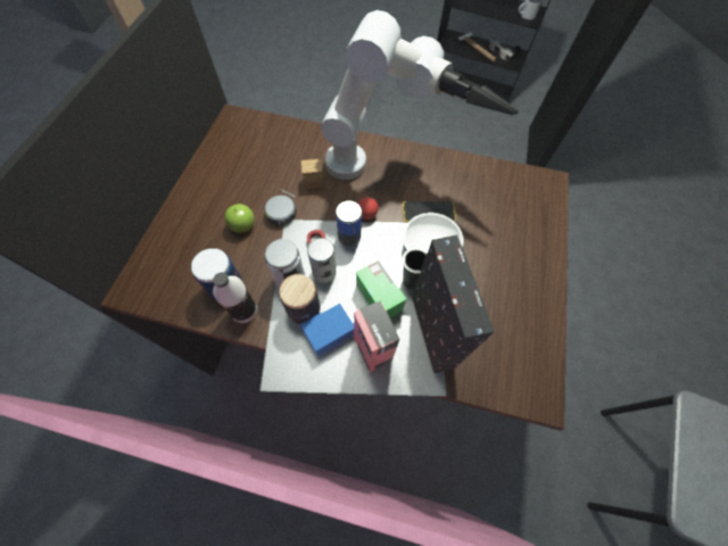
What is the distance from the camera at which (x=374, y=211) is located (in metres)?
1.031

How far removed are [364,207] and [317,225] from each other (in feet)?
0.472

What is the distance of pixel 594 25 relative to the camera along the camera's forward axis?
5.506 ft

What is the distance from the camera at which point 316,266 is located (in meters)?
0.894

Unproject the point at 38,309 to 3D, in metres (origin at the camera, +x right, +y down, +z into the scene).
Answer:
(-1.584, 0.180, 1.814)

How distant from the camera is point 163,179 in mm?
1058

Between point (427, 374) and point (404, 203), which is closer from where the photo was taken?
point (427, 374)

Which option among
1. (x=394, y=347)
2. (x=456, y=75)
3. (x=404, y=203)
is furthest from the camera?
(x=404, y=203)

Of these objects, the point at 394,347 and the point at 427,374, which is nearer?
the point at 394,347

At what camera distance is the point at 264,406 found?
1633mm

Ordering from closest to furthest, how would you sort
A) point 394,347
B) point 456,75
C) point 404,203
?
1. point 394,347
2. point 456,75
3. point 404,203

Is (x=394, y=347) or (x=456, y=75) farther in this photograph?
(x=456, y=75)

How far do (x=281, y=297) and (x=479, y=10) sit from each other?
7.125 ft

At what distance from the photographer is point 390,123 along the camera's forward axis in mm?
2423

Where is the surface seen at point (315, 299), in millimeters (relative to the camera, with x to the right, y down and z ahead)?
(-110, 61, 851)

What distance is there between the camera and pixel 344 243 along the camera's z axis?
101.7 centimetres

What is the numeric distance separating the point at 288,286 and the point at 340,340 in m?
0.181

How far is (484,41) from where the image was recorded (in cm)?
240.3

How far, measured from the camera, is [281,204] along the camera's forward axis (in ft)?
3.433

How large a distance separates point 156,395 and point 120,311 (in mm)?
884

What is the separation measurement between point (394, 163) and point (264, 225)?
1.459 ft

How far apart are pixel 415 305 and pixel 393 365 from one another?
159 mm

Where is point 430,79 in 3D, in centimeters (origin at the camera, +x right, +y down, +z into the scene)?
(15.6, -45.6, 87.8)
